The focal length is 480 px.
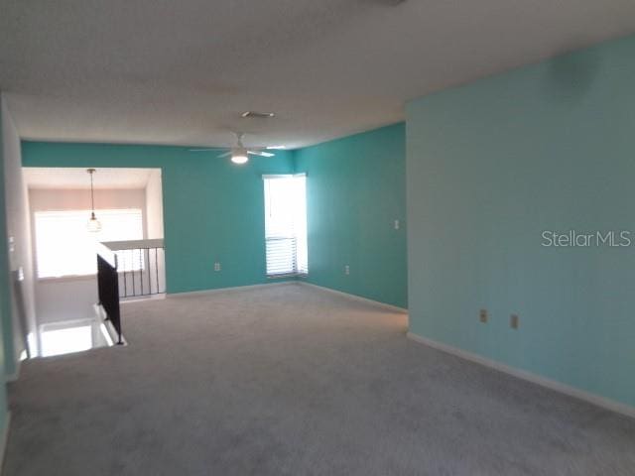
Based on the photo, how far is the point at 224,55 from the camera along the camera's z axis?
3.08 meters

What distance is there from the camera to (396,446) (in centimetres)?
275

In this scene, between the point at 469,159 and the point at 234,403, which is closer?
the point at 234,403

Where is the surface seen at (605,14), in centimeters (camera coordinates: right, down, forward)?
(158, -123, 262)

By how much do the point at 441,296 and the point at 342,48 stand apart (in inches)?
98.0

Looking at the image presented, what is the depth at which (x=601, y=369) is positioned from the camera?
10.5ft

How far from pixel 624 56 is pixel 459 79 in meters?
1.20

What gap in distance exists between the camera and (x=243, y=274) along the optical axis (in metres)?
7.89

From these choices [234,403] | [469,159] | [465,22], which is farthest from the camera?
[469,159]

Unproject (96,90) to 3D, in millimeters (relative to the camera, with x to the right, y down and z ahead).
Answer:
(-1798, -1200, 3881)

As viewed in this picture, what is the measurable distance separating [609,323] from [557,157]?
119 centimetres

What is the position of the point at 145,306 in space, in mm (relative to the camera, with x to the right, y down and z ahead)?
(-2440, 977, 6754)

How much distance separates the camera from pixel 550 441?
9.02 feet

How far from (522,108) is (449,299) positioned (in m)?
1.76

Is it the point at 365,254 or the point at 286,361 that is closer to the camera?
the point at 286,361

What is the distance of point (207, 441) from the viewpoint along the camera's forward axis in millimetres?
2859

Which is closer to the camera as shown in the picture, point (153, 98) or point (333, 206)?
point (153, 98)

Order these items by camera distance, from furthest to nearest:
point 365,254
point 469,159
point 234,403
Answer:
point 365,254
point 469,159
point 234,403

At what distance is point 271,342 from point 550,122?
321cm

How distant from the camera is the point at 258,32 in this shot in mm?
2697

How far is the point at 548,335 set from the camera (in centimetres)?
352

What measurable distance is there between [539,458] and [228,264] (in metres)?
5.87

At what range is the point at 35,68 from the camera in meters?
3.29
